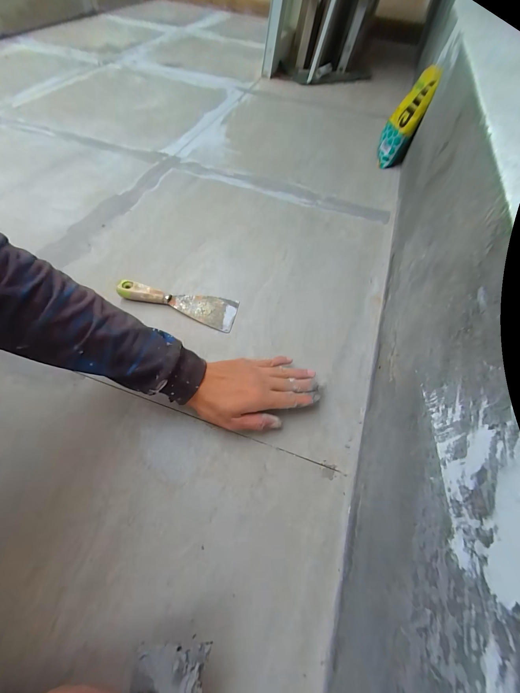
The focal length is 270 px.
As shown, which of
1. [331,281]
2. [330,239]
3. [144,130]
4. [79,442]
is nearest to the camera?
[79,442]

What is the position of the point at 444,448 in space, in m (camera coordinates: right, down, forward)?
(0.130, 0.072, 0.187)

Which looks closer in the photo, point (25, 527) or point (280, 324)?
point (25, 527)

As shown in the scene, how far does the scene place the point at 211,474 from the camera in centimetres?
33.0

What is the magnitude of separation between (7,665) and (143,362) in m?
0.29

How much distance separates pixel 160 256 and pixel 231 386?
0.36 metres

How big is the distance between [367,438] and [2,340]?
410 mm

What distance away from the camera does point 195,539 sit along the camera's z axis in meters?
0.30

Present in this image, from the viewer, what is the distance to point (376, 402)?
0.34 m

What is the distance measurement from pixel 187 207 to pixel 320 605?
0.72 meters

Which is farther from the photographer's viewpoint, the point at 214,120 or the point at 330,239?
the point at 214,120

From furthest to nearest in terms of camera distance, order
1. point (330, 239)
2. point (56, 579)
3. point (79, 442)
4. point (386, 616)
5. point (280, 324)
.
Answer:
point (330, 239), point (280, 324), point (79, 442), point (56, 579), point (386, 616)

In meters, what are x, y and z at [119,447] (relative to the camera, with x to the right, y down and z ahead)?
(-0.181, 0.130, 0.342)

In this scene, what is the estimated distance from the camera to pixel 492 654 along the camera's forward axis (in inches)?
4.53

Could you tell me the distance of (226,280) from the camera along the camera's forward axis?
52.0 centimetres

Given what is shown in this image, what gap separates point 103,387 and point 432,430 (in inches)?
15.76

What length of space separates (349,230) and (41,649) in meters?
0.77

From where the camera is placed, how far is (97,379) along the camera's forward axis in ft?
1.27

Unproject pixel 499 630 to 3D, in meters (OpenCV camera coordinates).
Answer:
(0.104, 0.123, 0.116)

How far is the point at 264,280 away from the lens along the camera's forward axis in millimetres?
522

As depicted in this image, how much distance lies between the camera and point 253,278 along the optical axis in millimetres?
525

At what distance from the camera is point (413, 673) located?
151mm

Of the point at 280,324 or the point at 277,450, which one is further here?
the point at 280,324
